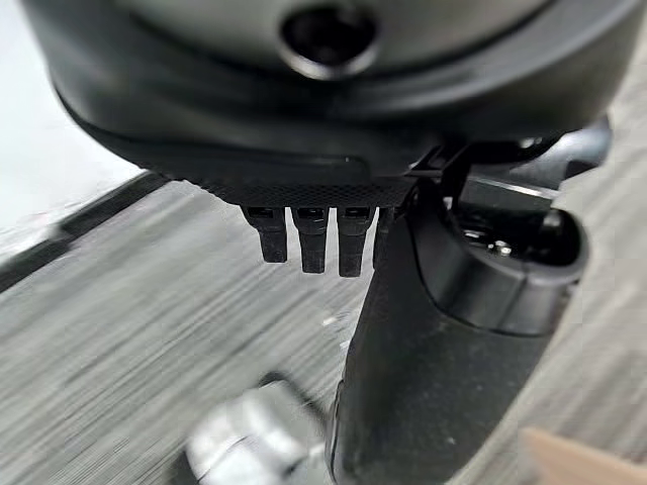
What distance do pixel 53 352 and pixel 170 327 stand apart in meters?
0.17

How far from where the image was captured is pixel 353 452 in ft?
0.28

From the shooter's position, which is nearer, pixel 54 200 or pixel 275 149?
pixel 275 149

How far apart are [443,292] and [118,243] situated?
2.048 feet

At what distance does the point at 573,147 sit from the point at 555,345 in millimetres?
803

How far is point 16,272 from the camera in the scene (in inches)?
19.12

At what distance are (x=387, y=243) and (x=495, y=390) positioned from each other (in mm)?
38

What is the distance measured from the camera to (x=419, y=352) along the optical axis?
63 millimetres

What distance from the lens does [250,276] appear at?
576 millimetres

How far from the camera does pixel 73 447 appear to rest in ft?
1.54

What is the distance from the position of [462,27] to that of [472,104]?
0.034 feet

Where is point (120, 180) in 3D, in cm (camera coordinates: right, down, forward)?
(-37.5, -12.8, 52.9)

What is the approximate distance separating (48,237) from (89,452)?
0.35 m

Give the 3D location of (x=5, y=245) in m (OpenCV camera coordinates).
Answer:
(-0.515, -0.015, 0.467)

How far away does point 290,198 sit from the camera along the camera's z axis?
0.10 metres

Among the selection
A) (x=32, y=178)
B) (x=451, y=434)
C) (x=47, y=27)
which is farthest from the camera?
(x=32, y=178)

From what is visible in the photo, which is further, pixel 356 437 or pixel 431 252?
pixel 356 437

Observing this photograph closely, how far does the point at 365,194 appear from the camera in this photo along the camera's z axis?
9.0cm

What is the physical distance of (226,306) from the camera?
55.8 centimetres

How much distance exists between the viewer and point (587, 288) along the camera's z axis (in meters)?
0.74

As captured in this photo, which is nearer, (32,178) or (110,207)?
(32,178)

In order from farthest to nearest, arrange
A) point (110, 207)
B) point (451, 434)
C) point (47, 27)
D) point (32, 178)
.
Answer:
point (110, 207)
point (32, 178)
point (451, 434)
point (47, 27)

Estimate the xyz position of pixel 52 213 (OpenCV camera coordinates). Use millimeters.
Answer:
(-456, -65, 485)
